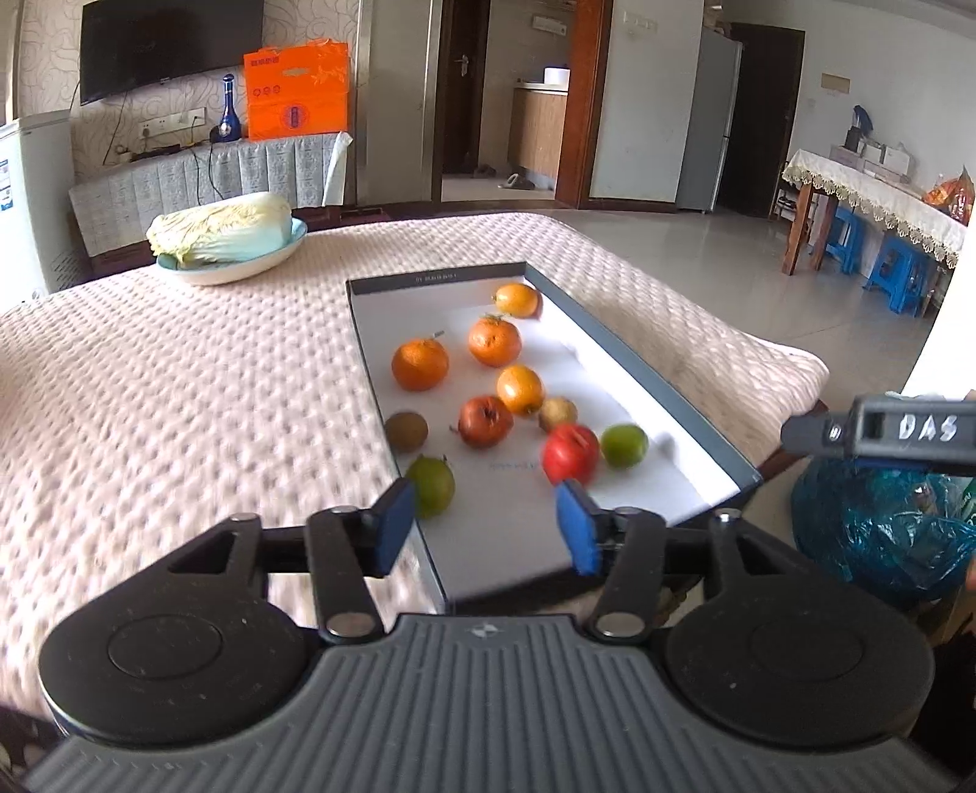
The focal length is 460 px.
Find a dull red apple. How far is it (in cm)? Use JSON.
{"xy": [484, 420], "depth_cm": 25.5}
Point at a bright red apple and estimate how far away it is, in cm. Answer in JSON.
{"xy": [570, 453], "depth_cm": 23.5}
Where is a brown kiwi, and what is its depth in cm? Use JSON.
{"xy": [407, 432], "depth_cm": 25.8}
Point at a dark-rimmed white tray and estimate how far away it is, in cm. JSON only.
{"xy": [641, 365], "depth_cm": 29.2}
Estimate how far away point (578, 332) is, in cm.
35.9
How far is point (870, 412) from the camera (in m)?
0.11
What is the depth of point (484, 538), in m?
0.22
